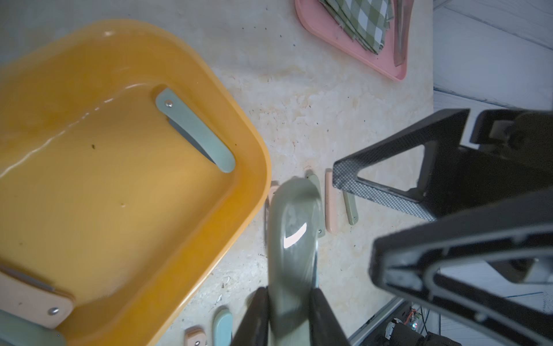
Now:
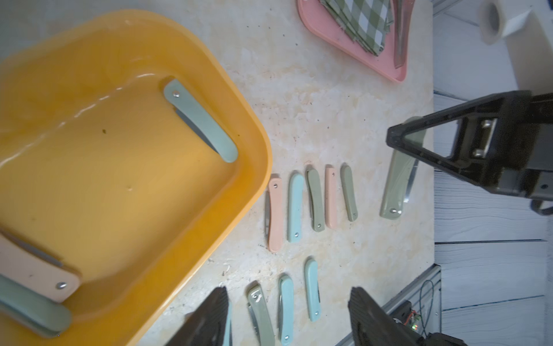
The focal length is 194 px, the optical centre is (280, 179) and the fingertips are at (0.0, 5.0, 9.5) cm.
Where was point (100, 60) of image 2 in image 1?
[84, 74]
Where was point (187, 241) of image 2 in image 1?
[185, 257]
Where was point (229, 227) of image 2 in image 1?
[228, 244]
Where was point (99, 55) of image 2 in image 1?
[84, 69]
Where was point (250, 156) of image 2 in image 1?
[248, 165]
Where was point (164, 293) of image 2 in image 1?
[164, 312]
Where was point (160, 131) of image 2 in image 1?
[154, 143]
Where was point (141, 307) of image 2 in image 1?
[140, 329]
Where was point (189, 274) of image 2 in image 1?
[191, 292]
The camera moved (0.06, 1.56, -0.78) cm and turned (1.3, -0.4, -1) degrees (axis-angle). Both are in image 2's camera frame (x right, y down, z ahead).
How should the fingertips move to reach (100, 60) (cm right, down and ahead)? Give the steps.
In image 1: (84, 74)
Lens distortion: small, but non-square pixels can throw off triangulation
Estimated depth: about 14.8 cm
Right of the camera: about -13.9 cm
Down from the camera: about -8.5 cm
Offset = (right, down, depth) - fingertips = (-13.9, -8.5, 14.8) - (0.0, 5.0, 9.5) = (-13.9, -13.5, 5.3) cm
Would the fingertips close on that exact spot? no
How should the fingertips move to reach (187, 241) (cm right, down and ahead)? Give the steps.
In image 1: (185, 257)
Lens distortion: small
Without the rotation = (185, 257) rotated by (-1.3, 0.4, 1) degrees = (184, 260)
Shift in y = 260 - 241 = 19 px
Pixels from centre = 260 - 179 = 81 px
Depth = (focal length * move down - pixels from centre * move ahead) / shift = (194 * 1.56 - 81 * (-0.78)) / 19 = (302.64 - (-63.18)) / 19 = 365.82 / 19 = 19.3 cm
Right of the camera: about -9.4 cm
Down from the camera: about 5.8 cm
Offset = (right, down, depth) - fingertips = (-9.4, 5.8, 19.3) - (0.0, 5.0, 9.5) = (-9.4, 0.8, 9.8) cm
Would the fingertips close on that exact spot? no
